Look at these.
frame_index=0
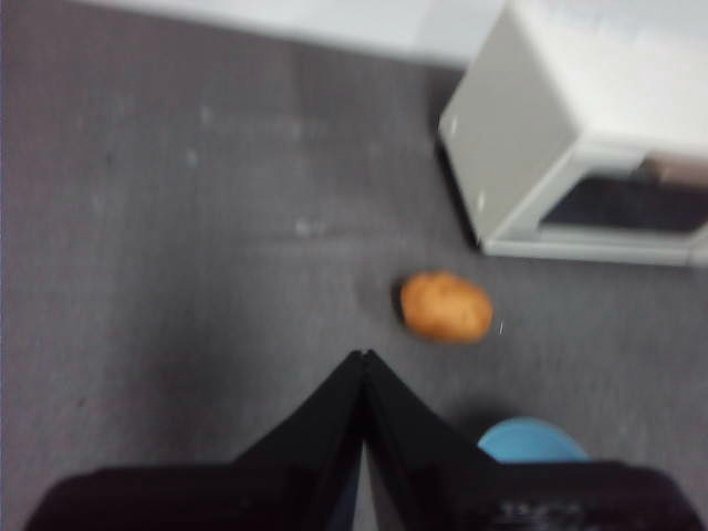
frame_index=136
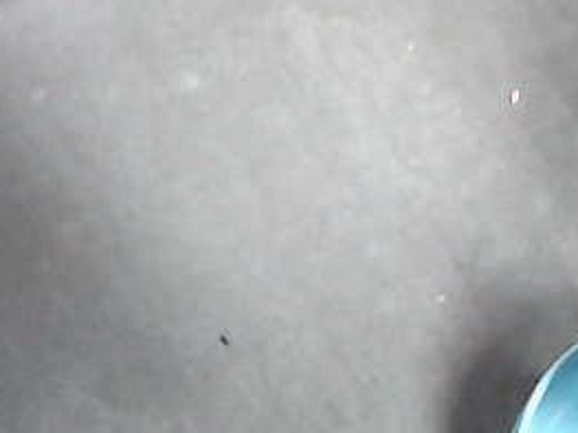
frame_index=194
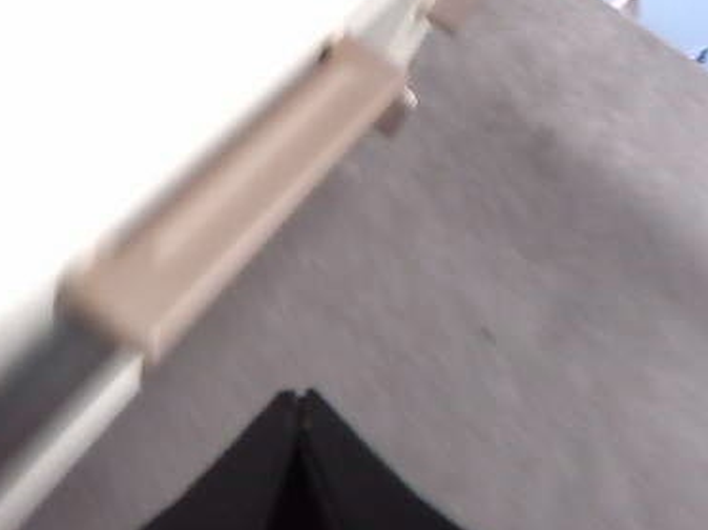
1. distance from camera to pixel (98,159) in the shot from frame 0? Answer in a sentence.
In camera coordinates, pixel (98,159) in the shot from frame 0 has a depth of 48.8 centimeters.
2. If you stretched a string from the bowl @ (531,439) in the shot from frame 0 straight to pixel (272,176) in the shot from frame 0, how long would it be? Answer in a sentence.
Taking depth into account, the bowl @ (531,439) in the shot from frame 0 and pixel (272,176) in the shot from frame 0 are 36.1 centimeters apart.
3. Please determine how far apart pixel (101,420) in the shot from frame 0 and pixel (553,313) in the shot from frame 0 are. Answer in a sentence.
The vector from pixel (101,420) in the shot from frame 0 to pixel (553,313) in the shot from frame 0 has a length of 44.9 centimeters.
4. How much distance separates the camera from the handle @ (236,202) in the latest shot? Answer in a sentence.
The scene depth at the handle @ (236,202) in the latest shot is 22.6 centimeters.
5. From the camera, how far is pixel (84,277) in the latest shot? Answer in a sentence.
From the lens, pixel (84,277) in the latest shot is about 20.0 centimeters away.
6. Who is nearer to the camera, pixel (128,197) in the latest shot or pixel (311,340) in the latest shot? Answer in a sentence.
Pixel (128,197) in the latest shot and pixel (311,340) in the latest shot differ in depth, and the closer of them is pixel (128,197) in the latest shot.
